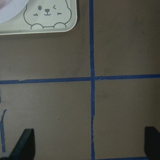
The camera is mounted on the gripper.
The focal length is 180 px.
Operator: In the wrist camera image, does the gripper need to move up or down to point straight at the plate at (x=16, y=11)?
Robot: Up.
Operator: What lateral offset separates the plate at (x=16, y=11) from the gripper's fingertips? Use inches.
Robot: Left by 6.0 inches.
Operator: The plate at (x=16, y=11): how far in front of the fingers, along the direction the hand points? Use inches.
Robot: 11.2 inches.
